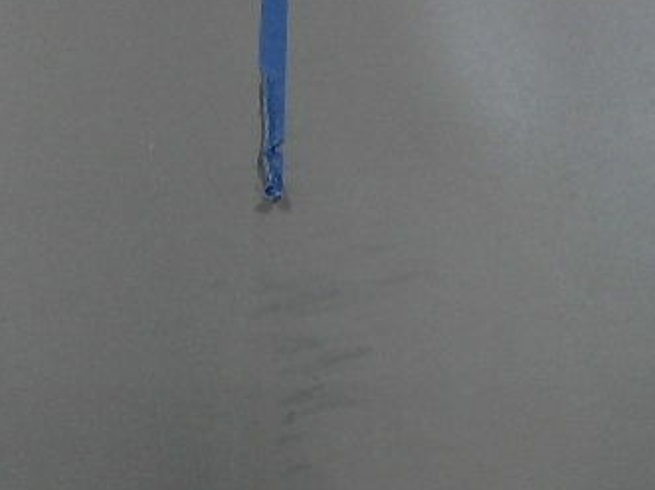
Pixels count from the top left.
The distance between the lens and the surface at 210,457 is 27.5 cm.
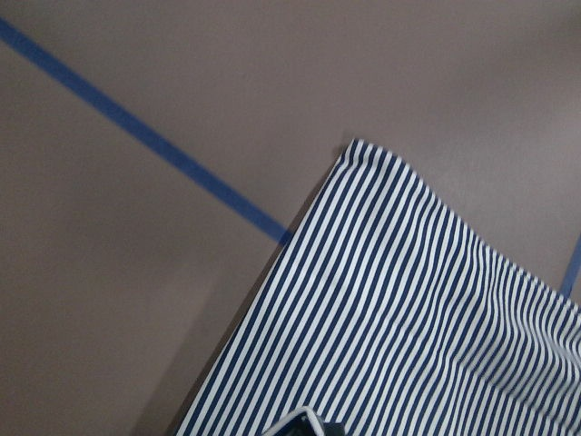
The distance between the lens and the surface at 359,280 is 25.4 cm.
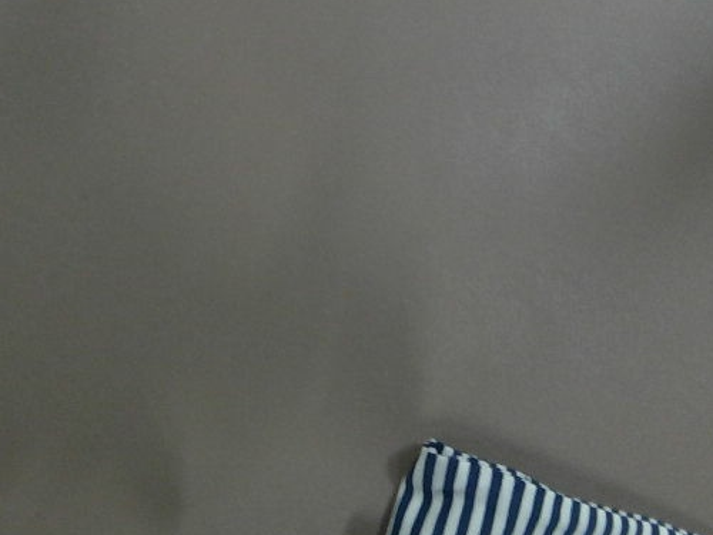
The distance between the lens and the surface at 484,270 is 22.6 cm.
